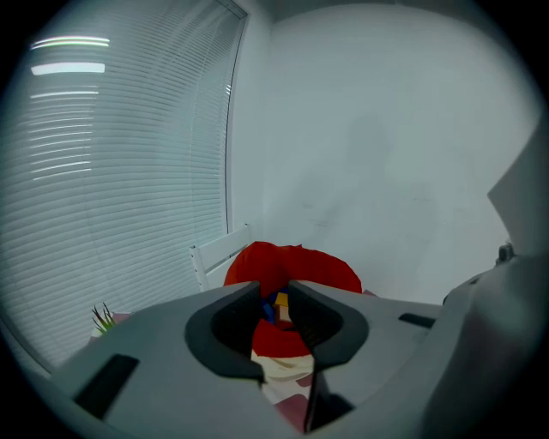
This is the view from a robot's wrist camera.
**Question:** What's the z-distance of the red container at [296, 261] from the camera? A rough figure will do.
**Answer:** about 23 centimetres

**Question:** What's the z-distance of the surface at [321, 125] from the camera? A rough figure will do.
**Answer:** about 58 centimetres

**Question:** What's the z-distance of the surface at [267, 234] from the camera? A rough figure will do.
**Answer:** about 90 centimetres

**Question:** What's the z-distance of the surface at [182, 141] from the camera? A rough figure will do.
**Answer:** about 39 centimetres

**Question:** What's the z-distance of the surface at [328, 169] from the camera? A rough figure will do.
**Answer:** about 62 centimetres

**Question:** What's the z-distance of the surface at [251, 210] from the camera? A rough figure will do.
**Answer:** about 76 centimetres

